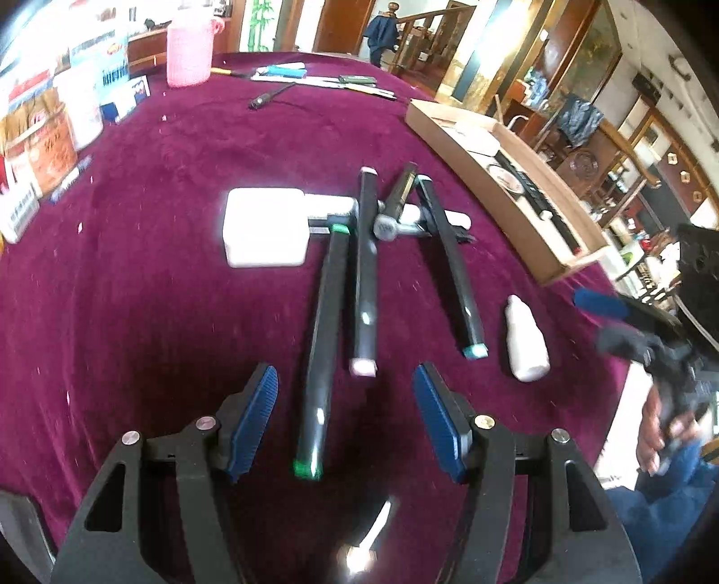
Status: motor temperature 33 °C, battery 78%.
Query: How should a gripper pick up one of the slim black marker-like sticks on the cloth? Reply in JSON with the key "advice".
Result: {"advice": "Grip it gently across the middle of its length, with one finger on each side, and lift straight up so it doesn't roll or drag the cloth."}
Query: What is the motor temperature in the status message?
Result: 33 °C
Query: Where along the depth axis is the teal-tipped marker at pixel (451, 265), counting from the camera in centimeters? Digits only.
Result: 17.4
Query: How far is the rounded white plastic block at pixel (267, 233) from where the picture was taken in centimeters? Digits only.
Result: 14.7
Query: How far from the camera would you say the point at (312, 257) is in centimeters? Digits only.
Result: 17.4
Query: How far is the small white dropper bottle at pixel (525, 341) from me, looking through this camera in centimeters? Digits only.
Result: 15.6
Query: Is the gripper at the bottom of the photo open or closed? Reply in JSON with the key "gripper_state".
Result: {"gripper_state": "open"}
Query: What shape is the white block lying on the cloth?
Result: It is roughly a square with rounded corners.
